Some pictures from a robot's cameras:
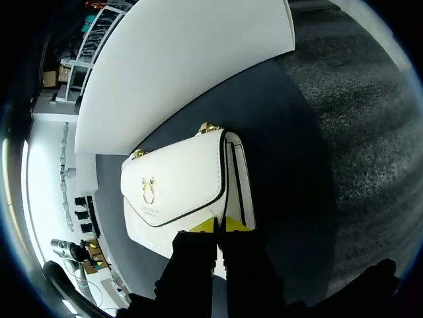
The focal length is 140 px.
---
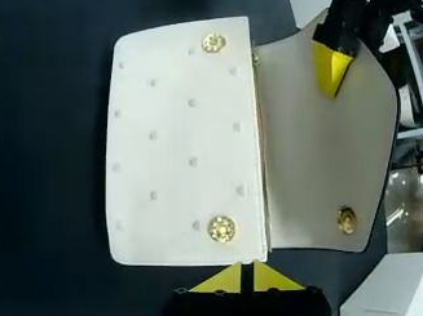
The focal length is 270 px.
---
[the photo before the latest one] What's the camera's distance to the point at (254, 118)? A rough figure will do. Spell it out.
One hundred forty millimetres.

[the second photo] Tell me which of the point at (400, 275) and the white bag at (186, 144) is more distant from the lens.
The point at (400, 275).

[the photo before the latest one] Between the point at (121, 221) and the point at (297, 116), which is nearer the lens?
The point at (297, 116).

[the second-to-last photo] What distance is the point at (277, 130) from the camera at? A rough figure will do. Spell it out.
One hundred twenty-eight millimetres.

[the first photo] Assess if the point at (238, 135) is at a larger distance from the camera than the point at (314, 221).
Yes.

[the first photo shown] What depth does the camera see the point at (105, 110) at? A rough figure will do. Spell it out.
One hundred thirty-five millimetres.

